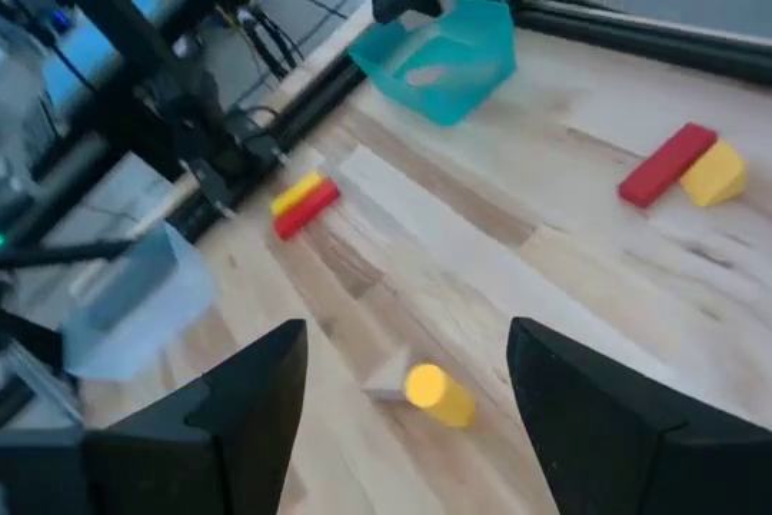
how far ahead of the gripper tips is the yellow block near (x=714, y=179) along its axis About 9.4 inches
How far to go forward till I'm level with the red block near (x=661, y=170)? About 10.4 inches
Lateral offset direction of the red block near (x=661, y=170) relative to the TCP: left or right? Right
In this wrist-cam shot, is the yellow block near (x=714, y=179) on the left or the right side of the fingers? Right
